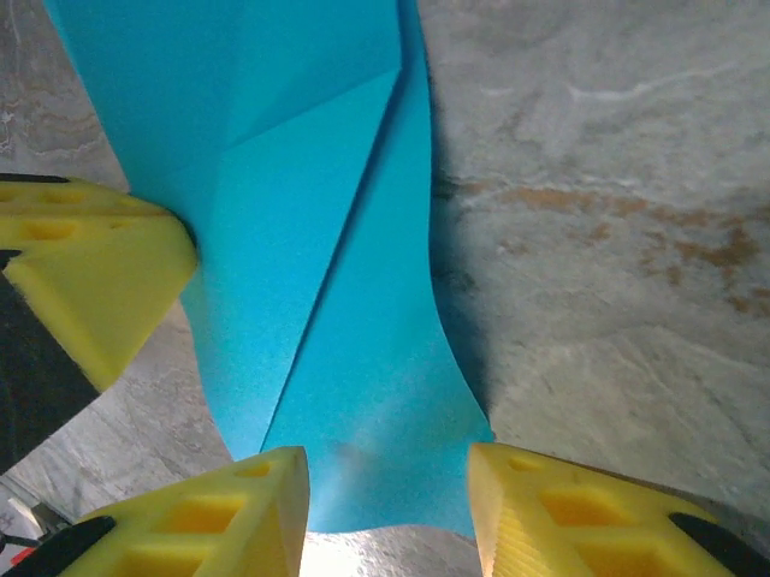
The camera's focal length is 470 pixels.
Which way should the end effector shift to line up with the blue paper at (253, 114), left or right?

Left.

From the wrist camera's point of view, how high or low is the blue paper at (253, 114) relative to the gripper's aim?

Up: 6.4 centimeters.

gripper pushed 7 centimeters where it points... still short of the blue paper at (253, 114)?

No.

